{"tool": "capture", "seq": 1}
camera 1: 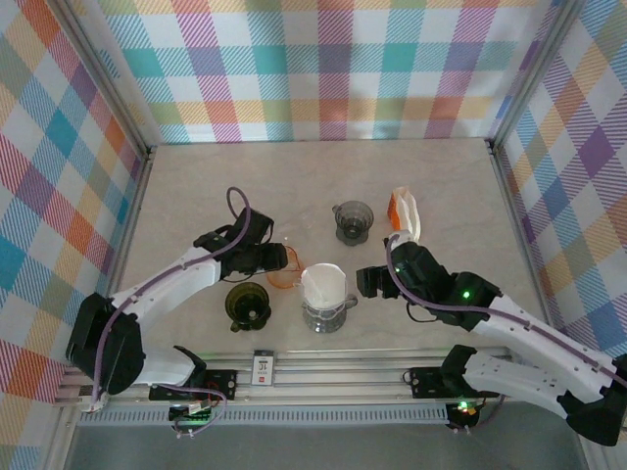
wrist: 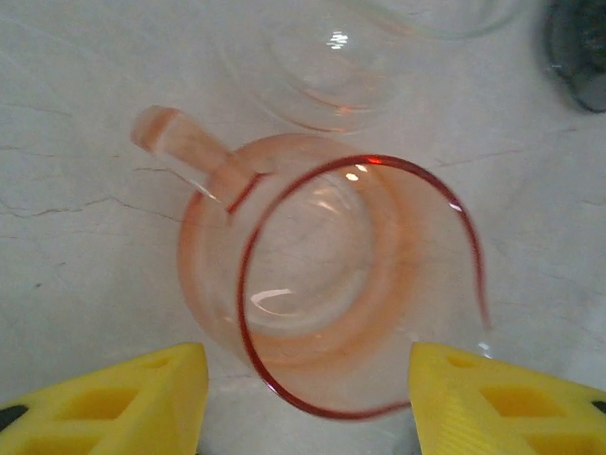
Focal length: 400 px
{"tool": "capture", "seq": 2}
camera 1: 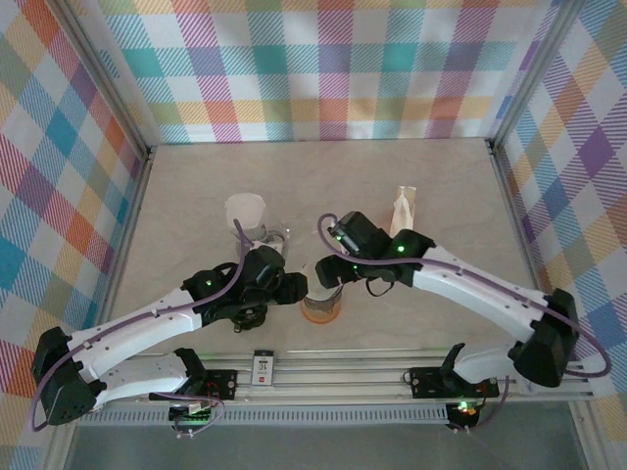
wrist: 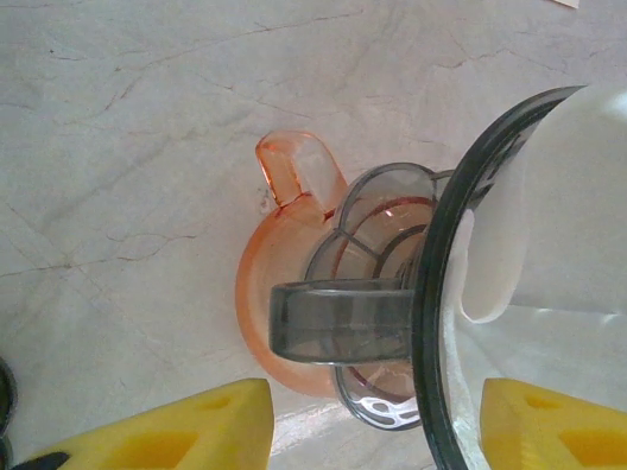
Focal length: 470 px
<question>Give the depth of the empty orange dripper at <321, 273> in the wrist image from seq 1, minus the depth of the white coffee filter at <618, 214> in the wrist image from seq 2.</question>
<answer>72 millimeters</answer>
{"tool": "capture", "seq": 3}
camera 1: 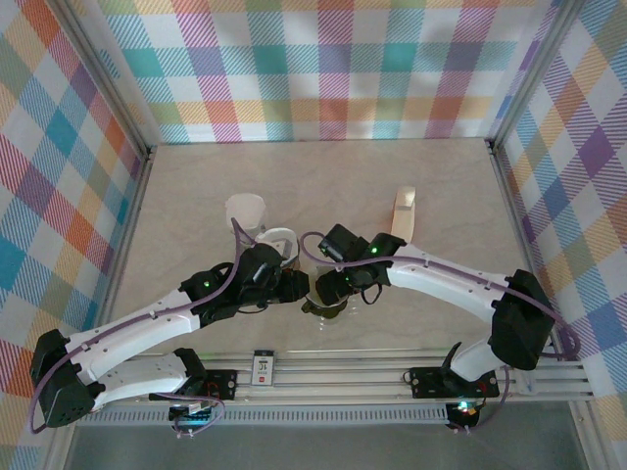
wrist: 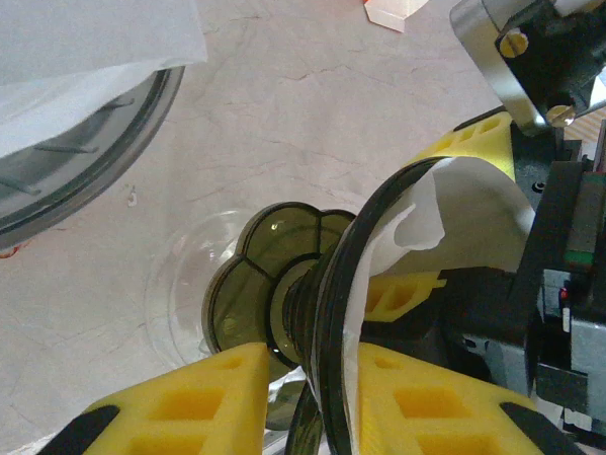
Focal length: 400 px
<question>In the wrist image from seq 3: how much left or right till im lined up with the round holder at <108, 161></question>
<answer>36 millimeters to the left</answer>
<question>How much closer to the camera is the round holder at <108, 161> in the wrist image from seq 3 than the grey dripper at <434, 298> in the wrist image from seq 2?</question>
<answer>21 millimeters</answer>
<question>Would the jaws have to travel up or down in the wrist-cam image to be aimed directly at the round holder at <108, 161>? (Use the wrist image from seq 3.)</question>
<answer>up</answer>
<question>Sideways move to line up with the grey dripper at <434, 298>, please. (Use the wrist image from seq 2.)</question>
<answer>11 millimeters to the right</answer>
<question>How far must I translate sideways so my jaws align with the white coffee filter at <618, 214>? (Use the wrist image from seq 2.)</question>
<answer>66 millimeters to the right</answer>
